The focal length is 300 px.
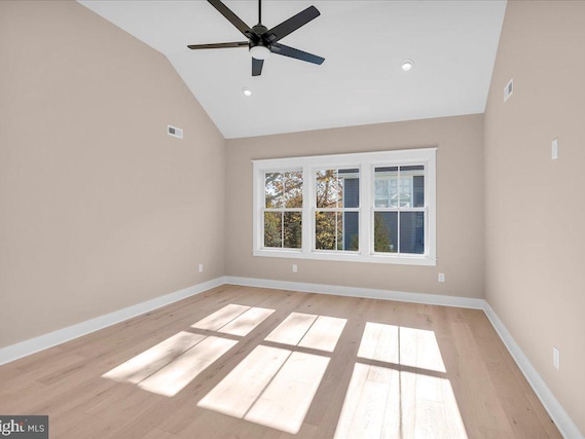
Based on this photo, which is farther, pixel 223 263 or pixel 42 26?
pixel 223 263

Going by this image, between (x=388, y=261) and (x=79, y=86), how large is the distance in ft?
14.0

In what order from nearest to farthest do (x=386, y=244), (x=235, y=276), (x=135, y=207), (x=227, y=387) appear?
(x=227, y=387), (x=135, y=207), (x=386, y=244), (x=235, y=276)

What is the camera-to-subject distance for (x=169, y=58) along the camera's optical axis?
13.6 ft

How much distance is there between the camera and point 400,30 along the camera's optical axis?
3.11 metres

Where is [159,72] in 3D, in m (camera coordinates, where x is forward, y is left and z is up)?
(4.04, 1.76, 1.96)

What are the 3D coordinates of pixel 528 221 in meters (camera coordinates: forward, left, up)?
(2.25, -1.87, -0.02)

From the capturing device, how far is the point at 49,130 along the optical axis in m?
2.91

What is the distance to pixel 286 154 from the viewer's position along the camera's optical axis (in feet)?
16.3

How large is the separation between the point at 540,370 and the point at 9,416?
3.51 metres

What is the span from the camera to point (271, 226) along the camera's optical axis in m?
5.28

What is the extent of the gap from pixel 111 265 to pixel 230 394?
2.25m

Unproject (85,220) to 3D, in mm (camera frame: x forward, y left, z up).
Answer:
(3222, 2163, -10)

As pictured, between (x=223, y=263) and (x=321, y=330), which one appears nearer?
(x=321, y=330)

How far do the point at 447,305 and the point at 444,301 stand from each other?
0.06 metres

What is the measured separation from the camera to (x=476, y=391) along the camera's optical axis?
207 cm

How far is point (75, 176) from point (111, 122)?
2.47 feet

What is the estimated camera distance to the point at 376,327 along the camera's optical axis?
328 centimetres

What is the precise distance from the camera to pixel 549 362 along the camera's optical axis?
1863 millimetres

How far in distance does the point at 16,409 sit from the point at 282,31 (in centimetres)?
324

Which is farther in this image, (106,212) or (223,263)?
(223,263)

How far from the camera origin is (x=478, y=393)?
6.71 ft

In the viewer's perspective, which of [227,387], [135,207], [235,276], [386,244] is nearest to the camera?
[227,387]
